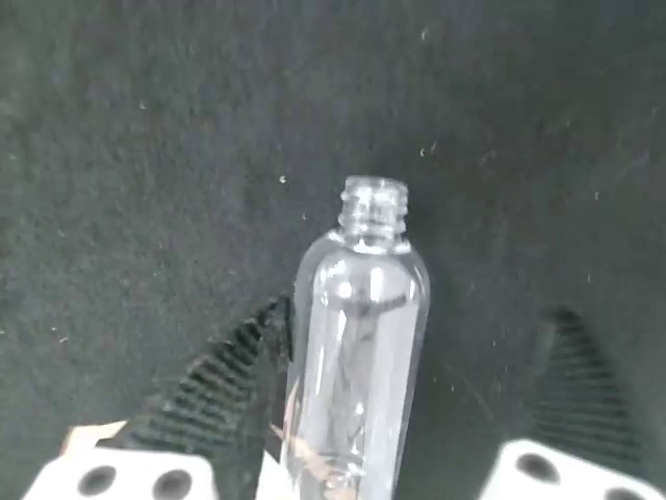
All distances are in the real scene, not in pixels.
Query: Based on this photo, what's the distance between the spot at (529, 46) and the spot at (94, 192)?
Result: The estimated distance from the spot at (94, 192) to the spot at (529, 46) is 14.6 centimetres.
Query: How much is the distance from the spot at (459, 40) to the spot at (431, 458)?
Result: The estimated distance from the spot at (431, 458) to the spot at (459, 40) is 15.5 centimetres.
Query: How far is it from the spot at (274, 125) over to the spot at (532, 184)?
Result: The estimated distance from the spot at (532, 184) to the spot at (274, 125) is 8.8 centimetres.
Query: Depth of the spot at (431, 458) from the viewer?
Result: Seen from the camera, the spot at (431, 458) lies at a depth of 18.9 centimetres.
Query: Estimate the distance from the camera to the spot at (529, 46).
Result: From the lens, the spot at (529, 46) is about 14.7 centimetres away.
